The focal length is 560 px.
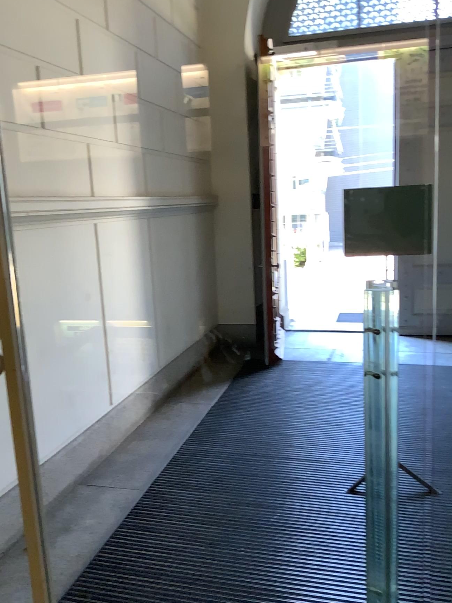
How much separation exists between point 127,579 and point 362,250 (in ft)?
7.16

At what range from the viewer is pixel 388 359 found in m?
1.53

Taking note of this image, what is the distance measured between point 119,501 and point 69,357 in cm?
95

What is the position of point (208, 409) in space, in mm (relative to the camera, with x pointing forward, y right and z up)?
(4798, -154, -928)

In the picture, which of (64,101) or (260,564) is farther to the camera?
(64,101)

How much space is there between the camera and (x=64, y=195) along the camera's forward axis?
3521mm

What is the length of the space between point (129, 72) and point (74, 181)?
1218 millimetres

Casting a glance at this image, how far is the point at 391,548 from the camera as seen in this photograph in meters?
2.33

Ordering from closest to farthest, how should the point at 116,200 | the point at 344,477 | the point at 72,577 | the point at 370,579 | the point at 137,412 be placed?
the point at 370,579 → the point at 72,577 → the point at 344,477 → the point at 116,200 → the point at 137,412

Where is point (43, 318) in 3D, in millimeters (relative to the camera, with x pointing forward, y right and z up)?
(3283, -1077, -97)

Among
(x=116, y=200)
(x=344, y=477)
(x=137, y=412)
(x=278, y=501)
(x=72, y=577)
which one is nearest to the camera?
(x=72, y=577)

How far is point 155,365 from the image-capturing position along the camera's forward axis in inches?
191

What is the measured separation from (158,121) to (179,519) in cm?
325

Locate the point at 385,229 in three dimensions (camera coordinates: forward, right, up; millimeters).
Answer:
(3320, 958, 434)

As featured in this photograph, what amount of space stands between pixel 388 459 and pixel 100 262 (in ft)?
9.18

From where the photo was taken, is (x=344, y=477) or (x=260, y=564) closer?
(x=260, y=564)

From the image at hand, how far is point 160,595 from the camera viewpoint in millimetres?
2598

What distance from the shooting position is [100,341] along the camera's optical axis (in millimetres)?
4000

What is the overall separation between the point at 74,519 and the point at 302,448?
162cm

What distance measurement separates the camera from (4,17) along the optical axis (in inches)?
116

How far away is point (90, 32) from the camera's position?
3793 millimetres

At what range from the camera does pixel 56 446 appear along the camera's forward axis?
3.53 metres

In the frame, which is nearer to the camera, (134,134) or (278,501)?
(278,501)
